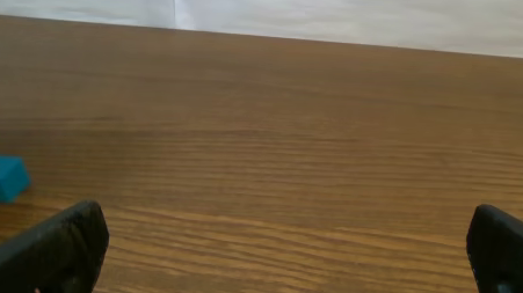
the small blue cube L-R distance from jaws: 23.3 cm left
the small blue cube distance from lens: 30.5 cm
